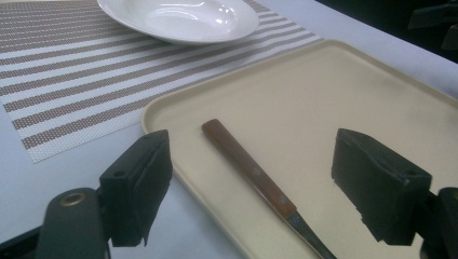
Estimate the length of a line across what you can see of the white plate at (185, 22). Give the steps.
Real size ≈ 18.0 cm
Edges: (119, 22), (257, 22)
Size in pixels = 257 − 119 = 138 px
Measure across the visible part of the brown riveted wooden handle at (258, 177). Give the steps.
Real size ≈ 9.8 cm
Edges: (207, 122), (291, 213)
Size in pixels = √((291 − 207)² + (213 − 122)²) = 124 px
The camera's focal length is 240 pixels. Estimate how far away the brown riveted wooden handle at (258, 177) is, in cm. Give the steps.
Depth = focal length × real size ÷ size in pixels = 240 × 9.8 ÷ 124 = 19.0 cm
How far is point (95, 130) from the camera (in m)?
0.189
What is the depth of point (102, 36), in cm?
28.6
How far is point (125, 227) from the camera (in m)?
0.067
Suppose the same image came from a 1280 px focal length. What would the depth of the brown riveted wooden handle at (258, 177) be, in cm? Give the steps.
Depth = focal length × real size ÷ size in pixels = 1280 × 9.8 ÷ 124 = 101.2 cm
